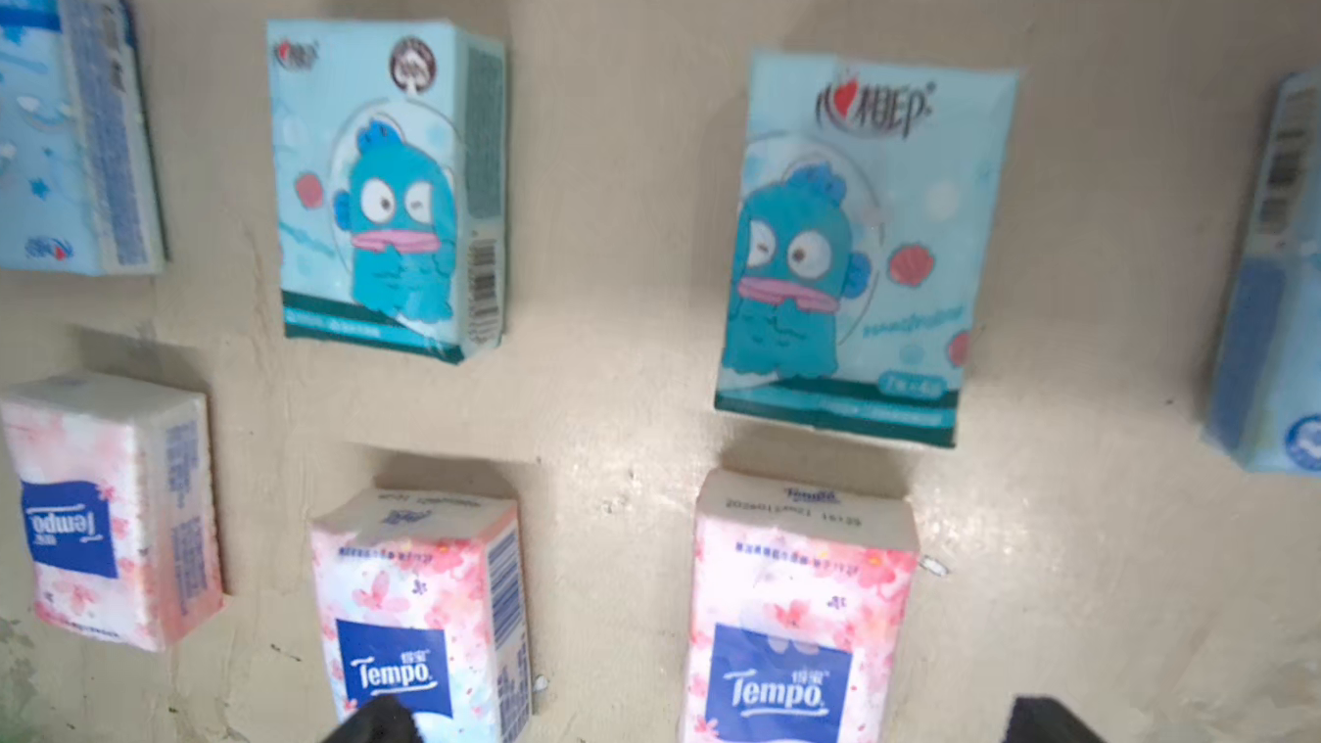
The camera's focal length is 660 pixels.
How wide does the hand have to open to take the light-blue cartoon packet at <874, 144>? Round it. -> Somewhere near 0.05 m.
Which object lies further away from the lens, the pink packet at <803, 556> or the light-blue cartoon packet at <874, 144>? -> The pink packet is the farther one.
